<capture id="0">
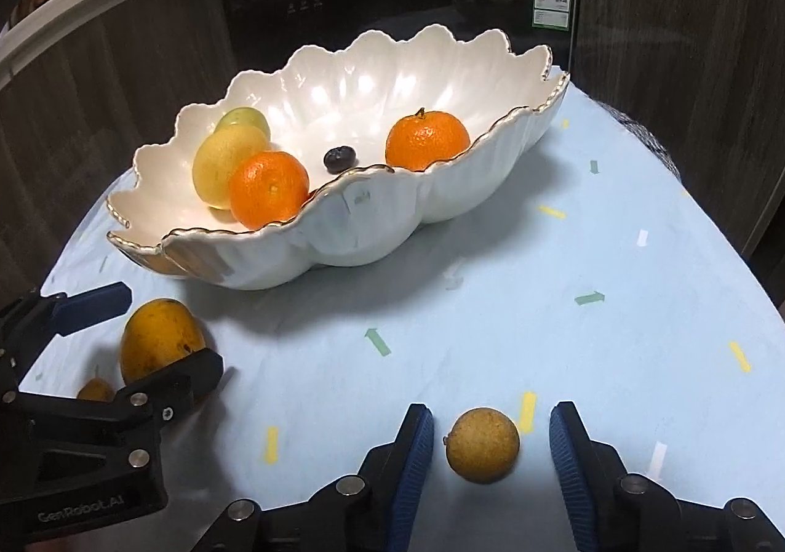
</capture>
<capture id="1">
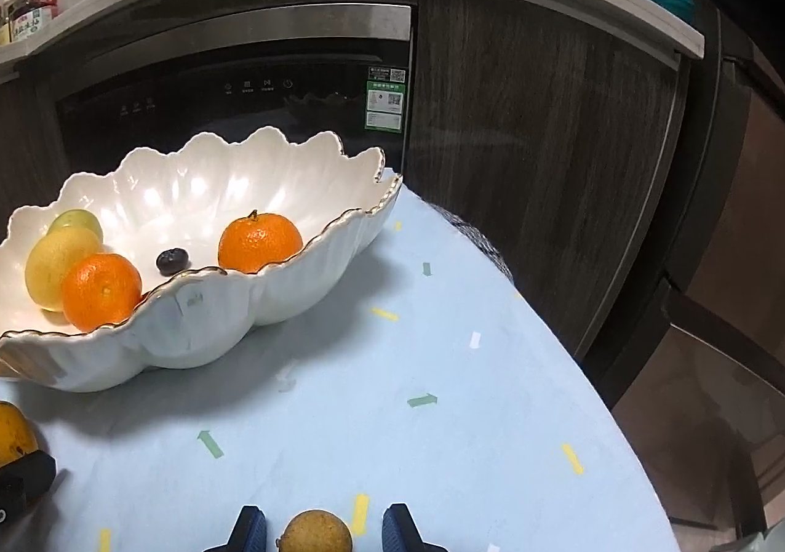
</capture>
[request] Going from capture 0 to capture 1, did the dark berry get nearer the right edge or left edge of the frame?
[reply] left edge
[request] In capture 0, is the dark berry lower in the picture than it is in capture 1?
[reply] no
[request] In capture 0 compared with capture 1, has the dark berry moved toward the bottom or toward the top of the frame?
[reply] toward the top
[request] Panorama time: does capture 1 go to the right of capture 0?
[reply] yes
